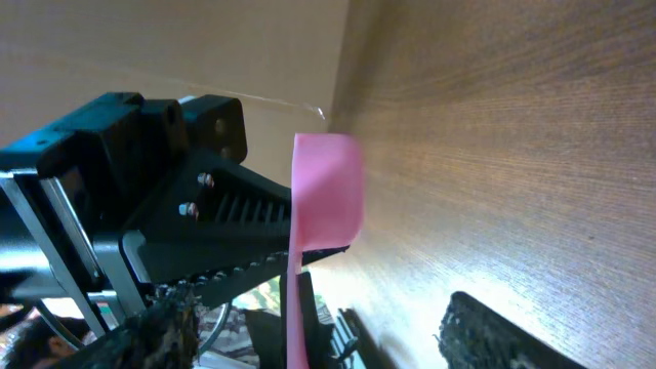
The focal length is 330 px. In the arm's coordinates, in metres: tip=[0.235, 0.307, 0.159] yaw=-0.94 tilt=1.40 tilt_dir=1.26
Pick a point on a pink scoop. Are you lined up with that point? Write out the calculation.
Pink scoop: pixel (326, 162)
Spot straight below the gripper: (324, 306)
Offset right in the image ≈ 0.000 m
Offset up in the image ≈ 0.048 m
Image right, in the arm's axes = (cos(yaw), sin(yaw)) = (cos(-0.94), sin(-0.94)) = (0.590, -0.808)
Image up, in the arm's axes = (-sin(yaw), cos(yaw)) = (0.808, 0.590)
Move = offset right × image right + offset up × image up = 0.000 × (0.590, -0.808) + 0.048 × (0.808, 0.590) = (0.039, 0.028) m
New position = tip + move = (0.235, 0.307) + (0.039, 0.028) = (0.274, 0.335) m
Length of the move = √(0.039² + 0.028²) = 0.048 m
Lined up (within 0.02 m)? 0.048 ≥ 0.02, so no
